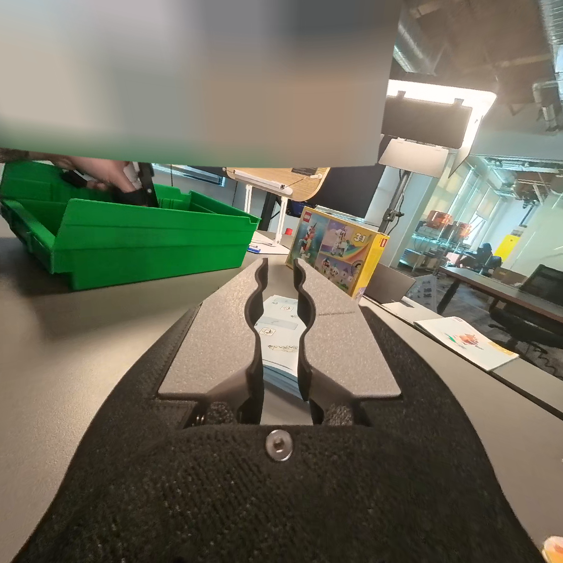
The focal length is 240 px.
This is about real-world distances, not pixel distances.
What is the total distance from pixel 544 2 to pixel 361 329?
334.0 centimetres

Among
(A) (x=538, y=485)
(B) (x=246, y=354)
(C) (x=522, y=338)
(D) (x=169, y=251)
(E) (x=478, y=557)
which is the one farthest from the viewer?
(C) (x=522, y=338)

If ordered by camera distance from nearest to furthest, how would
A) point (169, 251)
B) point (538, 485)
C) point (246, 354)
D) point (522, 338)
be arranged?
1. point (246, 354)
2. point (538, 485)
3. point (169, 251)
4. point (522, 338)

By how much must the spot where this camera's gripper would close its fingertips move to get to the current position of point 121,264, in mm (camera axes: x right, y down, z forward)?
(-187, -6, 124)

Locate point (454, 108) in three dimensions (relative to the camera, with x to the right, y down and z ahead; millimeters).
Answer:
(315, -314, 430)

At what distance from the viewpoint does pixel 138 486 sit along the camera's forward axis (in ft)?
0.146

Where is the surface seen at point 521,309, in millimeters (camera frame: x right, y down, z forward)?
(2181, 257, 2146)

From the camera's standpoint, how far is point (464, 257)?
495.5 centimetres

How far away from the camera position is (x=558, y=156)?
3.382 meters

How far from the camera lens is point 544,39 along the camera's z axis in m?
2.574

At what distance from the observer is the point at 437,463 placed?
50 millimetres

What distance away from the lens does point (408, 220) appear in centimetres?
496.6

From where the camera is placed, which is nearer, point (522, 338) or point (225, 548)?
point (225, 548)

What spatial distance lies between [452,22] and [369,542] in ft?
14.318

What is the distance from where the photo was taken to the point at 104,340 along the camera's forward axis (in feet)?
0.691

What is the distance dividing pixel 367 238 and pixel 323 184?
5.321 ft

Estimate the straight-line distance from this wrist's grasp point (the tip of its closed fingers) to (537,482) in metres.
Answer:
0.293

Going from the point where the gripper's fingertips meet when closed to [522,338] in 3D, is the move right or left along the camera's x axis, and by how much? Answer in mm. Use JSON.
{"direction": "right", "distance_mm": 2142}

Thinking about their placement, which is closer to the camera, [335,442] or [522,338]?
[335,442]

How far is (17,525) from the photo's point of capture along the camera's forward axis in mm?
104

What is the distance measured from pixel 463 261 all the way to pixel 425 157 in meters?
5.517

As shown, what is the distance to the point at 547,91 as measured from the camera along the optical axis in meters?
2.938

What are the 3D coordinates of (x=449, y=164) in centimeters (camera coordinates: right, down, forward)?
(345.5, -239.9, 486.1)

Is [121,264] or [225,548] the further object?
[121,264]

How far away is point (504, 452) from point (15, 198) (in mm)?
636

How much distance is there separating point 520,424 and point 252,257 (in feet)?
1.631

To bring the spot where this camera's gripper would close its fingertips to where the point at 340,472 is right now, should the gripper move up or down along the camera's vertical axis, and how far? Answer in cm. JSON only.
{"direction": "down", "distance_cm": 5.1}
